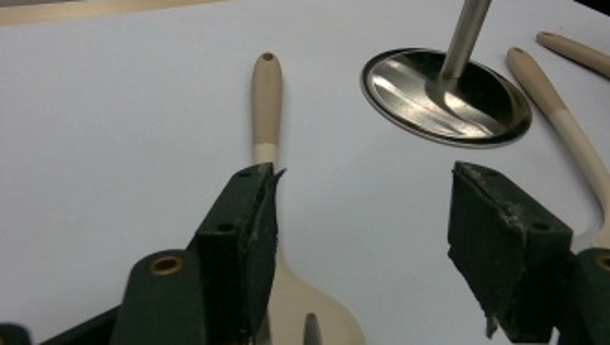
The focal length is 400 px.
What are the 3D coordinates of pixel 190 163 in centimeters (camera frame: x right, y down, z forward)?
(-6.6, -0.5, 23.6)

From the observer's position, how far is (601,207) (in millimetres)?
249

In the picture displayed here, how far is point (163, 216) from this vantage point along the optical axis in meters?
0.21

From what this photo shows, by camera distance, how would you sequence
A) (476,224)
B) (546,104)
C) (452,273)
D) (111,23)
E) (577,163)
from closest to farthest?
(476,224) < (452,273) < (577,163) < (546,104) < (111,23)

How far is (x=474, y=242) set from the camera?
0.09 meters

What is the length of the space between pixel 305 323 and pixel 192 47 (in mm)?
253

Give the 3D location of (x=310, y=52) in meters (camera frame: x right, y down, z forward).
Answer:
(0.005, -0.107, 0.354)

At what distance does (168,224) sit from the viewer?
203mm

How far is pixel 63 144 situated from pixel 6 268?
82mm

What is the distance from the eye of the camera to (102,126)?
25.1cm

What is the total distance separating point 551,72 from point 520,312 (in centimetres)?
39.5

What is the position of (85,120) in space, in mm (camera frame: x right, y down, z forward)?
(-135, -32, 253)

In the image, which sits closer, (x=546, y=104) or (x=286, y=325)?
(x=286, y=325)

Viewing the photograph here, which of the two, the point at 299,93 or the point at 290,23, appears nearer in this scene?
the point at 299,93

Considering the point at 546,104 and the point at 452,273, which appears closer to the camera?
the point at 452,273

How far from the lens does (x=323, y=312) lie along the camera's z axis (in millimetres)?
177

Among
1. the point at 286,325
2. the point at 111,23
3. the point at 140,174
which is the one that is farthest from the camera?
the point at 111,23

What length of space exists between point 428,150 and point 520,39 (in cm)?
26.7

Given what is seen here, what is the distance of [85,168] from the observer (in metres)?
0.22

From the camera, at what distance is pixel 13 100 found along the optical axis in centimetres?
25.9

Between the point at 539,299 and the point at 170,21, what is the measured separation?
0.37m

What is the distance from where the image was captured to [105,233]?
195 millimetres

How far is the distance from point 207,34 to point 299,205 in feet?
0.69
